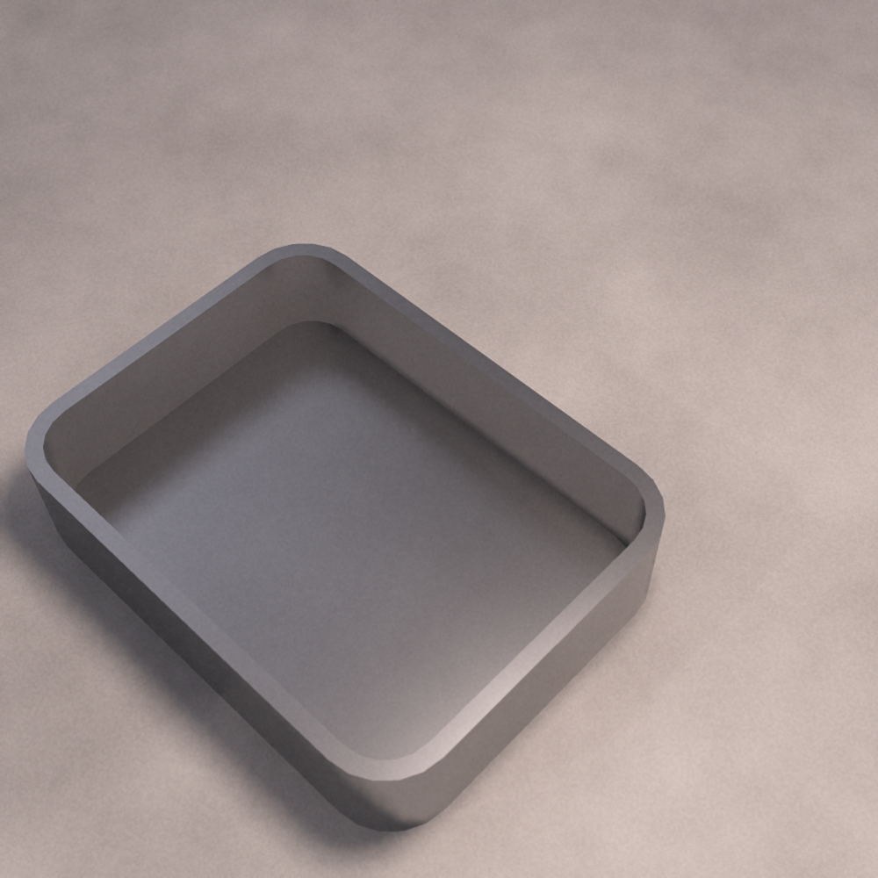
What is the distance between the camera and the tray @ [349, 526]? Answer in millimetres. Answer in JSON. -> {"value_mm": 303}
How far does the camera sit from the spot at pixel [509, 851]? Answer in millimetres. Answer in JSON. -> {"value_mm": 261}
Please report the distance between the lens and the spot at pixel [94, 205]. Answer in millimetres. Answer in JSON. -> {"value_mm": 371}
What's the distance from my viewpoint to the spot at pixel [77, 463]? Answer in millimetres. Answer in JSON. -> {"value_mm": 307}
